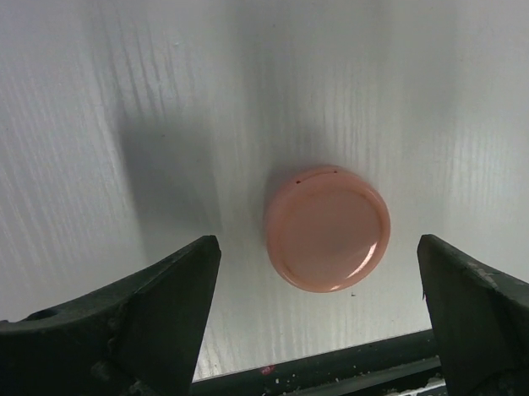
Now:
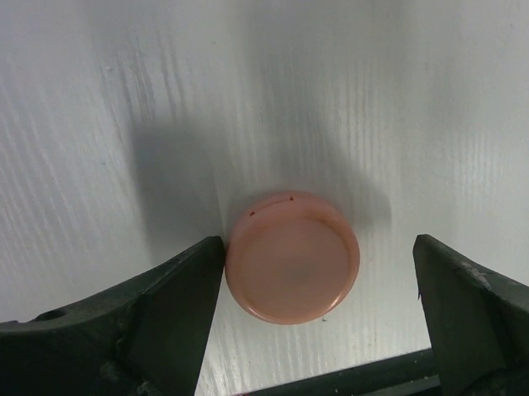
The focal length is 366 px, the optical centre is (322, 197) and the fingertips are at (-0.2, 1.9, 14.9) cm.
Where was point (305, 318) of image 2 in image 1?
[340, 289]
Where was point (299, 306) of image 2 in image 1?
[336, 277]
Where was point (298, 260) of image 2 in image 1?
[337, 232]
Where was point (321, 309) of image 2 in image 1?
[353, 277]
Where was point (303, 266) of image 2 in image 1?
[341, 238]
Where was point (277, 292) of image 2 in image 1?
[316, 262]
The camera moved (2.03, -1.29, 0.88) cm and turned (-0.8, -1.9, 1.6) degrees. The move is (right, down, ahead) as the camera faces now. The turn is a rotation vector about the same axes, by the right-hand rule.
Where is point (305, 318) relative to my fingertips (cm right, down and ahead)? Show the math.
Same point in image 1: (340, 289)
Lens distortion: small
With the camera's turn undone = (340, 289) rotated by (0.8, 1.9, -1.6) degrees = (355, 283)
Parallax in x = 355 - 305 = 50 px
Pixels from centre = 355 - 322 = 33 px
Depth = (focal length * move right - pixels from centre * move ahead) / parallax = (366 * 2.03 - 33 * 0.88) / 50 = (742.98 - 29.04) / 50 = 713.94 / 50 = 14.3 cm
Right of the camera = (x - centre x) * depth / focal length = (305 - 322) * 14.3 / 366 = -0.7 cm
Down from the camera = (y - centre y) * depth / focal length = (318 - 197) * 14.3 / 366 = 4.7 cm
From the fingertips = (right, down, depth) - fingertips = (-0.7, 4.7, 14.3) - (-0.2, 1.9, 14.9) = (-0.5, 2.8, -0.6) cm
Between the fingers? maybe
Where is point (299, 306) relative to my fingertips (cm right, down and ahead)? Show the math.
Same point in image 1: (336, 277)
Lens distortion: small
With the camera's turn undone = (336, 277) rotated by (0.8, 1.9, -1.6) degrees = (350, 271)
Parallax in x = 350 - 299 = 51 px
Pixels from centre = 350 - 322 = 28 px
Depth = (focal length * move right - pixels from centre * move ahead) / parallax = (366 * 2.03 - 28 * 0.88) / 51 = (742.98 - 24.64) / 51 = 718.34 / 51 = 14.1 cm
Right of the camera = (x - centre x) * depth / focal length = (299 - 322) * 14.1 / 366 = -0.9 cm
Down from the camera = (y - centre y) * depth / focal length = (306 - 197) * 14.1 / 366 = 4.2 cm
From the fingertips = (right, down, depth) - fingertips = (-0.9, 4.2, 14.1) - (-0.2, 1.9, 14.9) = (-0.7, 2.3, -0.8) cm
Between the fingers? yes
